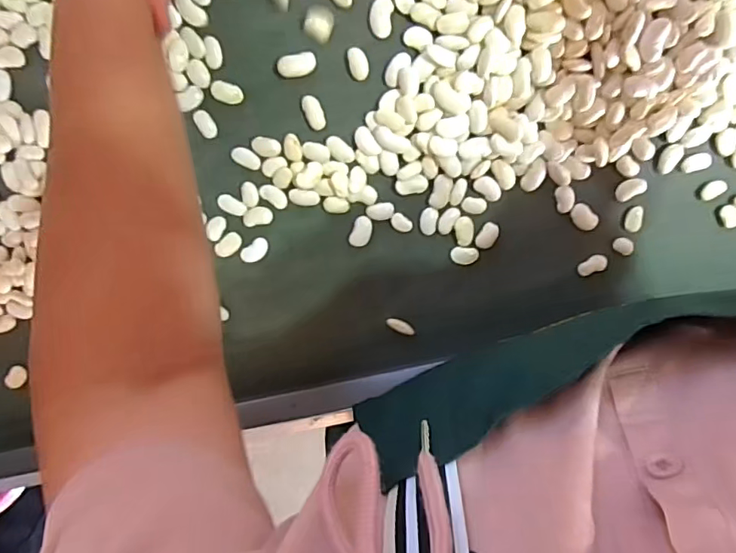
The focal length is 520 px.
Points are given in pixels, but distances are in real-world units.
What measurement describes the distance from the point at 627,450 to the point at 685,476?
0.073ft

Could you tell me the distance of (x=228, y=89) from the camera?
35.0cm

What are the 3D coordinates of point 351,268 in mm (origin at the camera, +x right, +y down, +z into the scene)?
(-13, -6, 393)

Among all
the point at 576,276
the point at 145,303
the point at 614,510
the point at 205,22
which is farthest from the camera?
the point at 576,276

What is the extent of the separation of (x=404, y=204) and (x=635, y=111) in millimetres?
163

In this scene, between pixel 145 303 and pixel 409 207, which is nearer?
pixel 145 303

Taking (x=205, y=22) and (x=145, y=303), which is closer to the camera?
(x=145, y=303)

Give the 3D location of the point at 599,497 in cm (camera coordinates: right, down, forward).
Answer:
(8.3, 7.9, 18.2)

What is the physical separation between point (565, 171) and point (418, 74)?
0.121 metres

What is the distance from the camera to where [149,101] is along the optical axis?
249 mm

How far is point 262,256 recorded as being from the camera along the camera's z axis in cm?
39.1

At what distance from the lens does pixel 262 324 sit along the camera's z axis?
1.322 ft

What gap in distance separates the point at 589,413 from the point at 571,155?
0.224 meters

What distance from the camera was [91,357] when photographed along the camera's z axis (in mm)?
242

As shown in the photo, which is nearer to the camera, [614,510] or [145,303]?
[614,510]

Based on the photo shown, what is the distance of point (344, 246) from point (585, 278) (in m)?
0.184

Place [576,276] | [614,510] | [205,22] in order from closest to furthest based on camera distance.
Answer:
[614,510], [205,22], [576,276]

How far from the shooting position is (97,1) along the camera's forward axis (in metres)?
0.235

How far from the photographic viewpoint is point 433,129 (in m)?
0.349

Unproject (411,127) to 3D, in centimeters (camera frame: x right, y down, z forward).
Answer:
(2.9, -10.0, 35.1)

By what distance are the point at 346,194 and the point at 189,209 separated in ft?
0.413

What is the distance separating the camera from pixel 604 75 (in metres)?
0.338

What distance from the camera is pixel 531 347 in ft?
0.773
